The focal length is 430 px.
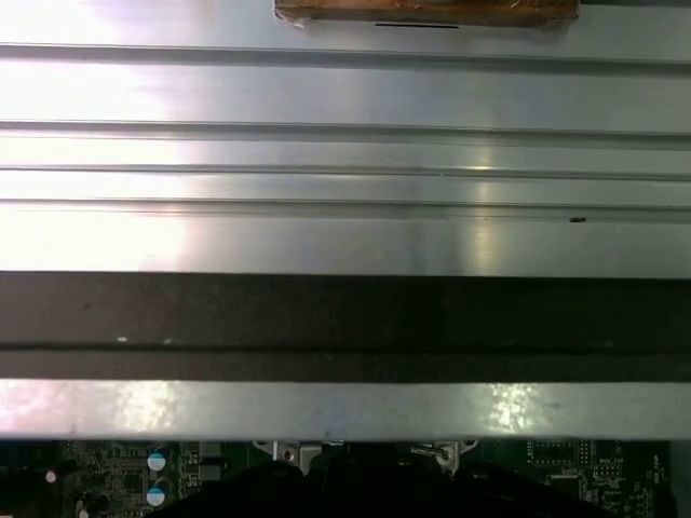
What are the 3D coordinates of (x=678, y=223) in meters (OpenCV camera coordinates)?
(0.192, -0.023, 0.243)

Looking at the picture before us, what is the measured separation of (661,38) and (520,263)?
14.5 centimetres

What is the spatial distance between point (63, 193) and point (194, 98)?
0.285 ft

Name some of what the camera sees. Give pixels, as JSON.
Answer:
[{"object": "dark band", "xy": [346, 313]}]

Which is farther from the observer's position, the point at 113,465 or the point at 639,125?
the point at 639,125

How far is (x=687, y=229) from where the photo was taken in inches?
9.57

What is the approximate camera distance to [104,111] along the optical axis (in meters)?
0.223

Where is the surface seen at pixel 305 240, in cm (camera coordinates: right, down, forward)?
(-2.1, -1.3, 23.3)

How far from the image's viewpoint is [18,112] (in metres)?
0.220

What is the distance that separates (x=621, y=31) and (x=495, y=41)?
0.231ft

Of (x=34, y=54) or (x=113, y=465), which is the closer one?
(x=113, y=465)

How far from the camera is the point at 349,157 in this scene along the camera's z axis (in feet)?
0.755

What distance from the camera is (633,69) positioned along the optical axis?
233 millimetres

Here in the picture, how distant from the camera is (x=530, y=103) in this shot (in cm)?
23.0

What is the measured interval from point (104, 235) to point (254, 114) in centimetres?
10.4

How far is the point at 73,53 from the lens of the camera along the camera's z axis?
0.725 feet

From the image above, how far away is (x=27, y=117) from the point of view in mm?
221
